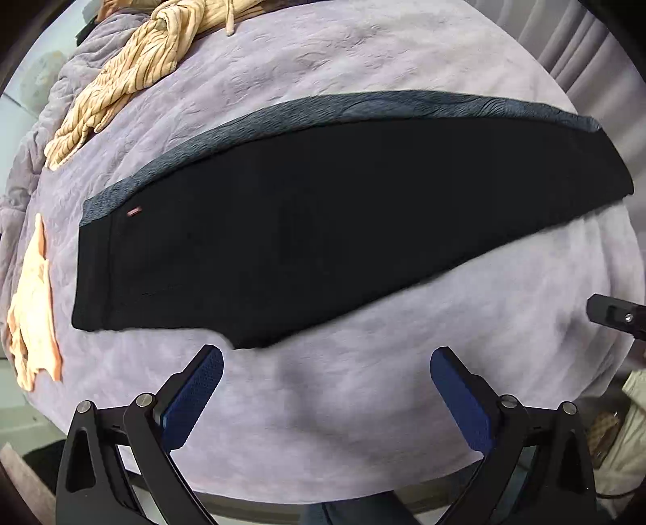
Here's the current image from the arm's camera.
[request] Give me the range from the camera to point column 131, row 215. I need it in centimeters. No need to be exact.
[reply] 20 centimetres
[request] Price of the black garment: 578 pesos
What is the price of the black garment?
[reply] 578 pesos
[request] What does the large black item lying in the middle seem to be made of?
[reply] It seems to be made of fabric.
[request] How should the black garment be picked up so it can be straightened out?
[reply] Pinch an edge and lift gently.
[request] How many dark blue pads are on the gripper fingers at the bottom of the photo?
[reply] There are two dark blue pads.
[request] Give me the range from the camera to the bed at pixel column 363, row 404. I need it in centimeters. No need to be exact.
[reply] 14 centimetres
